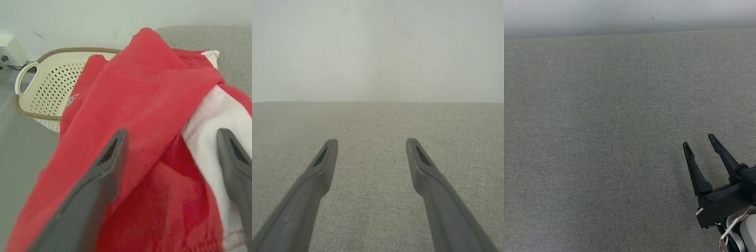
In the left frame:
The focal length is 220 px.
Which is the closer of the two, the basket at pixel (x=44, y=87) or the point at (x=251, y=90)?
The point at (x=251, y=90)
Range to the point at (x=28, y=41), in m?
0.654 meters
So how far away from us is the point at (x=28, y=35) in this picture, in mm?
630 millimeters
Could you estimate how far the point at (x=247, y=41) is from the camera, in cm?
24.3 centimeters
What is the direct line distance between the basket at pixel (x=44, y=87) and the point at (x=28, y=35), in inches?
5.7 inches
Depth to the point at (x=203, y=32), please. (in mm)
277 millimeters
